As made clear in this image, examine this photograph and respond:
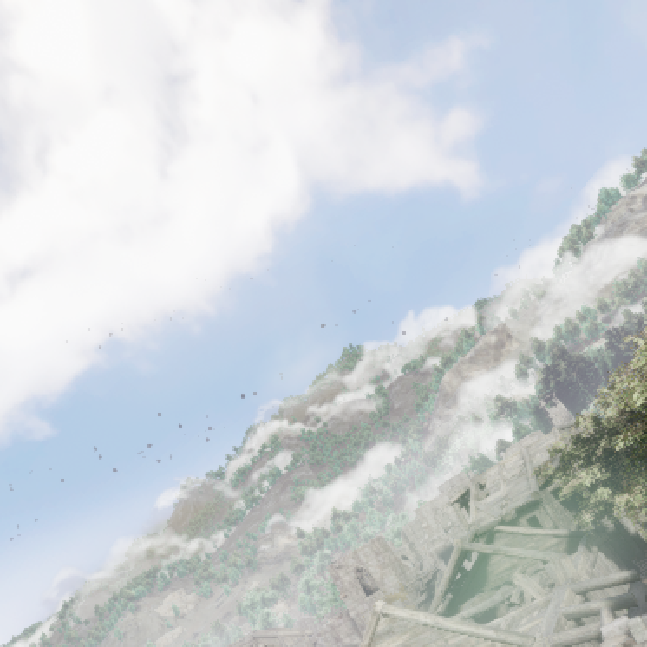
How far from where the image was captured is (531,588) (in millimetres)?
20429

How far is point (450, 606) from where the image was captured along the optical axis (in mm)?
28473

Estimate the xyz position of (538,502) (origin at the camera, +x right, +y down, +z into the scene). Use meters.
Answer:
(13.13, 11.02, 31.81)

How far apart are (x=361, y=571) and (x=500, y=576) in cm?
2257

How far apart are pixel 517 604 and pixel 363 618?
31.7 m

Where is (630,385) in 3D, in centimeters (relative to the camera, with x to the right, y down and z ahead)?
(705, 151, 1230)

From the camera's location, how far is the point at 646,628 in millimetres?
10602

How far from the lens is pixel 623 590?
2380cm

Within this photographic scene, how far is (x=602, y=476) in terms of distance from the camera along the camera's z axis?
24.9m

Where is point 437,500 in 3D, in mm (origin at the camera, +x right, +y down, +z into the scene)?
(15292, 23871, 70053)

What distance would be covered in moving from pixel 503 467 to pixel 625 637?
89.0ft

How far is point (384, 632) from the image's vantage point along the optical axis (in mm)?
17903

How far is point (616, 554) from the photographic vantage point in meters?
26.6

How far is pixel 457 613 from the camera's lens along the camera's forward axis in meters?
27.5

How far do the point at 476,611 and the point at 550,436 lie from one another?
600 inches

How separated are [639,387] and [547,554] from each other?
15387mm

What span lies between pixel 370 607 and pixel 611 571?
28.8 m

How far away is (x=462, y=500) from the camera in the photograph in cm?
4073
